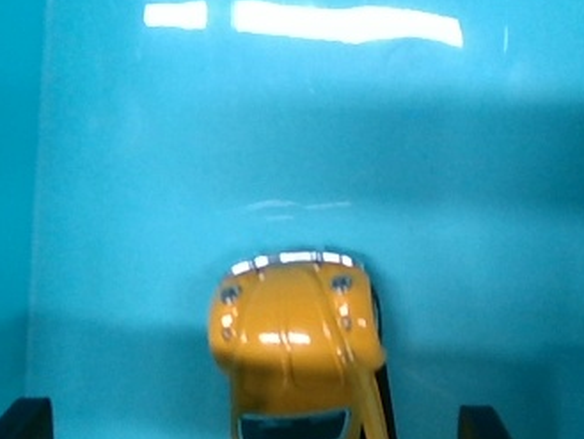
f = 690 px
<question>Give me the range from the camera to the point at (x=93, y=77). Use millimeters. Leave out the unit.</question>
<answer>212</answer>
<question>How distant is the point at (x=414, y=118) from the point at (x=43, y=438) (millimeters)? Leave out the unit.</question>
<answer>126</answer>
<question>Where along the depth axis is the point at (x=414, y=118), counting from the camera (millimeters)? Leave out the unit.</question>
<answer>197</answer>
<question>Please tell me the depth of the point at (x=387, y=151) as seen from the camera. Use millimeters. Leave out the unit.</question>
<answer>201</answer>
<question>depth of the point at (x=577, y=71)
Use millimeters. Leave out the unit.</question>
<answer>186</answer>
